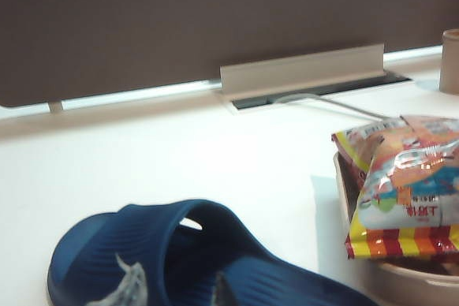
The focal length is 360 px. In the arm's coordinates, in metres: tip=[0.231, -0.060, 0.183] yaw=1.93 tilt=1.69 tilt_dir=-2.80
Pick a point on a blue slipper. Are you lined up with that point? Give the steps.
Blue slipper: at (130, 269)
Where the gripper would land if lowered vertically: below the image
Error right in the image ≈ -0.056 m
Error up in the image ≈ 0.114 m
Image right, in the arm's axes = (cos(yaw), sin(yaw)) = (cos(1.93), sin(1.93)) = (-0.352, 0.936)
Image up, in the arm's axes = (-sin(yaw), cos(yaw)) = (-0.936, -0.352)
Move = error right × image right + error up × image up = -0.056 × (-0.352, 0.936) + 0.114 × (-0.936, -0.352) = (-0.087, -0.093) m
Target = tip + move = (0.231, -0.060) + (-0.087, -0.093) = (0.144, -0.153) m
Distance to move = √((-0.087)² + (-0.093)²) = 0.127 m
Lined up (within 0.02 m)? 0.127 ≥ 0.02, so no
